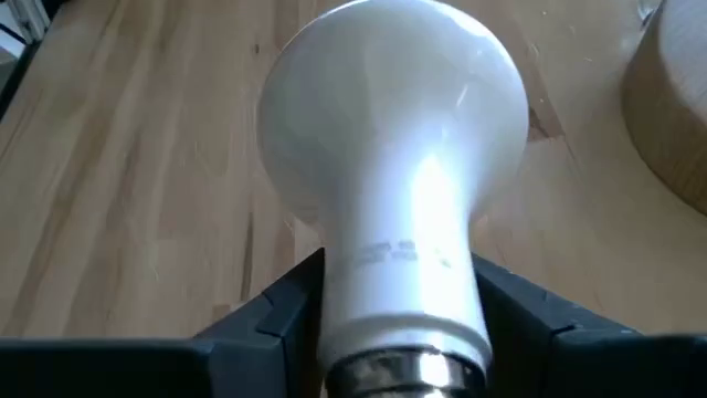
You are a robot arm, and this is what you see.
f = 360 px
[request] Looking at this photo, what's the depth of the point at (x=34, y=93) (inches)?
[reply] 12.0 inches.
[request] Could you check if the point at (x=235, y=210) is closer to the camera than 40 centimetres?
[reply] yes
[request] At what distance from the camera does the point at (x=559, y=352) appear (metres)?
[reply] I'd say 0.055 metres.
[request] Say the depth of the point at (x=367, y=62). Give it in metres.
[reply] 0.084 metres, roughly.
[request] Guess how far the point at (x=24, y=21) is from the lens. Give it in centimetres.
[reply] Approximately 34.6 centimetres.
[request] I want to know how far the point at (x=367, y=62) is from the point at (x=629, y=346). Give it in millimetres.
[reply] ~72 millimetres
